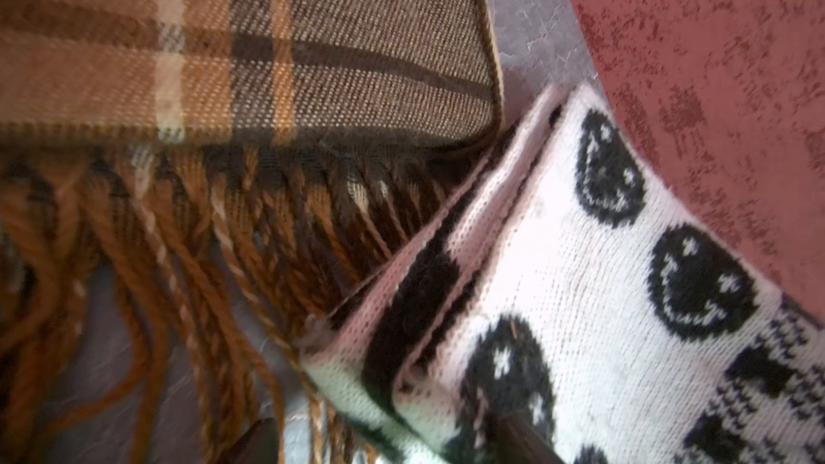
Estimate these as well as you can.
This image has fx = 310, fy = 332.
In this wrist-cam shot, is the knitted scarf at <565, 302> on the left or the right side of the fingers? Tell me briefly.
Confirmed: right.
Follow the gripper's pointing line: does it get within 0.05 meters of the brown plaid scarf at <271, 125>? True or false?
false
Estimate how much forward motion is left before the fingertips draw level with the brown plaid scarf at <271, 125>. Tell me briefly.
0.047 meters ahead.
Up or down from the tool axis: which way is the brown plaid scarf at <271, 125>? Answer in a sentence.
You'd move up.
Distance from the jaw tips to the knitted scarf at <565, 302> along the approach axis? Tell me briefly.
Close to 0.057 meters.
